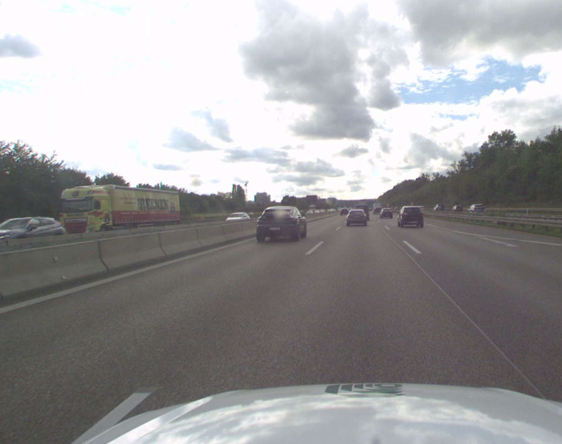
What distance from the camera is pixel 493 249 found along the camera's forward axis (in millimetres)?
15413

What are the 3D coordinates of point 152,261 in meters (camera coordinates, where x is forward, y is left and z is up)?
(14.89, 3.67, -1.14)

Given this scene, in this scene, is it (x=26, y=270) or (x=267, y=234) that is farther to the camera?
(x=267, y=234)

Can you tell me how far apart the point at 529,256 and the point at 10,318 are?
491 inches

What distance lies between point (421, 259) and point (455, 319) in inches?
280

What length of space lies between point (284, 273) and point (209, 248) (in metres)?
8.90

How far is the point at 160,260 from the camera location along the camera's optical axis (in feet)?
49.8

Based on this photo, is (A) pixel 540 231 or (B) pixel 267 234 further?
(A) pixel 540 231

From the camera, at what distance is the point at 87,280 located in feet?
37.2

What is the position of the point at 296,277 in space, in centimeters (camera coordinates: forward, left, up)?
(1043, -40, -120)

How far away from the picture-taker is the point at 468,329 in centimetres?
544

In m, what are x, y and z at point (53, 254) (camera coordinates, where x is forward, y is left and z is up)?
(11.10, 4.74, -0.67)

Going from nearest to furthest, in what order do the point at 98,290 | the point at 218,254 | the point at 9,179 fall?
the point at 98,290, the point at 218,254, the point at 9,179

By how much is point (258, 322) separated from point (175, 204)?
46130 mm

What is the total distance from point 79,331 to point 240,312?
2.03 metres

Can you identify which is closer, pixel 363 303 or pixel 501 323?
pixel 501 323

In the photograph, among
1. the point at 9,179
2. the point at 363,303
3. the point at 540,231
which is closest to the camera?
the point at 363,303

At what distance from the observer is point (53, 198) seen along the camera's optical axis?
274 feet

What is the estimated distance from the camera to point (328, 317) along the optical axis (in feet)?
21.7

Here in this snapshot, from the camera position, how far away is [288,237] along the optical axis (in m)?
20.6

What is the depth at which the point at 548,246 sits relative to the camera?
15997mm

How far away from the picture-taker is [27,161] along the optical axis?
249 ft

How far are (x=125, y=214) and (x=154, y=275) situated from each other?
3038 centimetres
